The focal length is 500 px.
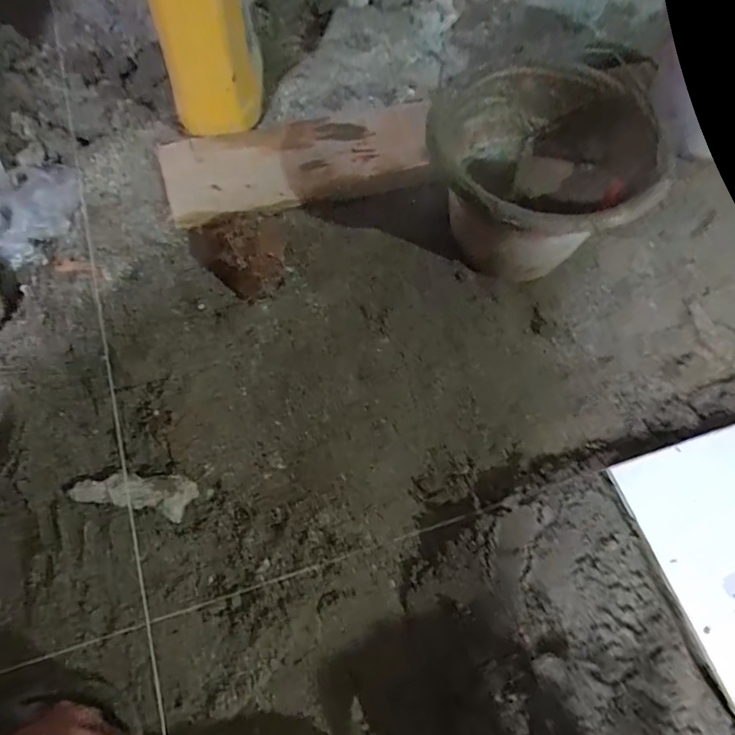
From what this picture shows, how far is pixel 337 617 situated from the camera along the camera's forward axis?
0.466m

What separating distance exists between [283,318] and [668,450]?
17.52 inches

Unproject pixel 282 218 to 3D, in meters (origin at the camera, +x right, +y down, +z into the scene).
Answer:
(-0.113, -0.198, 0.659)

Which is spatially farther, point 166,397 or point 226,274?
point 226,274

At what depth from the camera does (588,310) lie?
2.074ft

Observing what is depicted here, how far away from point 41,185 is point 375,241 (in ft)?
1.541

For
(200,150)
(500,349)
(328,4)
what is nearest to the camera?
(500,349)

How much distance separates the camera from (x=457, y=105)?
1.862 ft

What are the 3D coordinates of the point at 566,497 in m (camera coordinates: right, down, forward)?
(0.196, 0.127, 0.490)

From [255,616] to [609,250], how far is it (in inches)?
23.98

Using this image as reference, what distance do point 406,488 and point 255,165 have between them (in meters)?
0.472

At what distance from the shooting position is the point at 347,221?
26.41 inches

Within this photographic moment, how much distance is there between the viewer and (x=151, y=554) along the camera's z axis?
1.562 ft

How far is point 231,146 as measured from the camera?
0.690m

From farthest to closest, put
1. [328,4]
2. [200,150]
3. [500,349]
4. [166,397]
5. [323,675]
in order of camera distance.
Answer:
1. [328,4]
2. [200,150]
3. [500,349]
4. [166,397]
5. [323,675]

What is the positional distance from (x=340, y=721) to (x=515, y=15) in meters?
1.089

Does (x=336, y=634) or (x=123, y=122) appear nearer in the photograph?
(x=336, y=634)

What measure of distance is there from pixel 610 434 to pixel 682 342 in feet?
0.520

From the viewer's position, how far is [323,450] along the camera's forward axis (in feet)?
1.754

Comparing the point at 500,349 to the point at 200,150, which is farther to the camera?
the point at 200,150

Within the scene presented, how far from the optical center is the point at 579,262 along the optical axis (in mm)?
650

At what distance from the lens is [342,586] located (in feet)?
1.564

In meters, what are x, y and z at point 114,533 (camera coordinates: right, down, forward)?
(-0.245, 0.160, 0.483)
